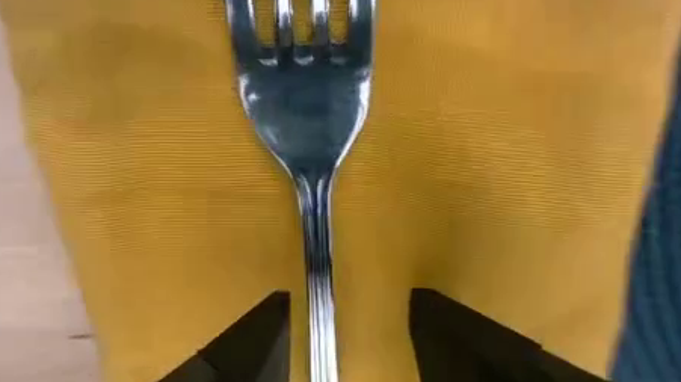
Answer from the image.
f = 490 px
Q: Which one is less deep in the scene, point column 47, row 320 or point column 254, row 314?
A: point column 254, row 314
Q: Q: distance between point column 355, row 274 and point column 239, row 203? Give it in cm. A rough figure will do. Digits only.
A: 3
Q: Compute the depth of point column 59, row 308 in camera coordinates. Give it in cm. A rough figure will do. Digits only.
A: 11
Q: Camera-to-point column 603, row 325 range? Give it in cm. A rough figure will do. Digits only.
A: 12
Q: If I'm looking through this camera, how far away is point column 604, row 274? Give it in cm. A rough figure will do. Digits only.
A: 12
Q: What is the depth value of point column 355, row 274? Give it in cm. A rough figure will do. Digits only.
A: 11
